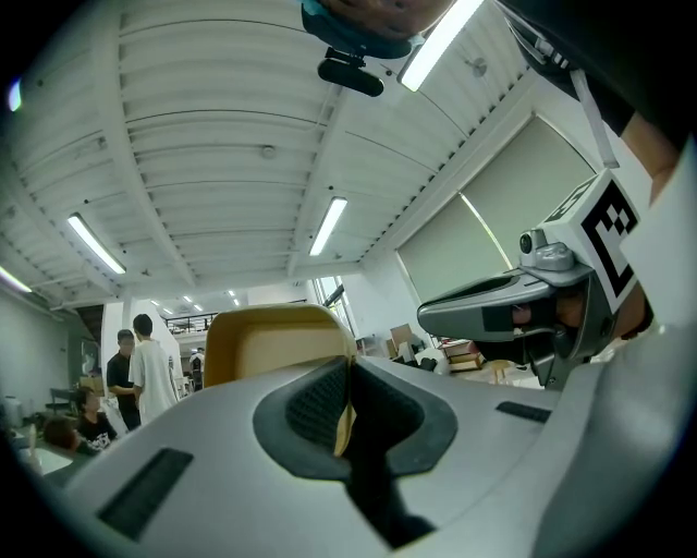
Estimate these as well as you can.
Now find how far the surface at (283, 264) is from the surface at (455, 271).
[a] 7.6 m
[b] 1.6 m
[c] 3.5 m
=> [c]
Tell me the distance between the surface at (245, 250) and the surface at (453, 209).
[a] 22.7 m
[b] 6.9 m
[c] 3.8 m
[d] 12.5 m
=> [c]
Depth comparison between the surface at (283, 264) and the surface at (453, 209): which is farther?
[a] the surface at (283, 264)
[b] the surface at (453, 209)
=> [a]
Depth to the surface at (419, 180), please.
[a] 1.6 m
[b] 2.5 m
[c] 1.1 m
[d] 0.7 m
=> [b]
How do the surface at (455, 271) and the surface at (314, 262) compare, which is closer to the camera?
[a] the surface at (455, 271)
[b] the surface at (314, 262)
=> [a]
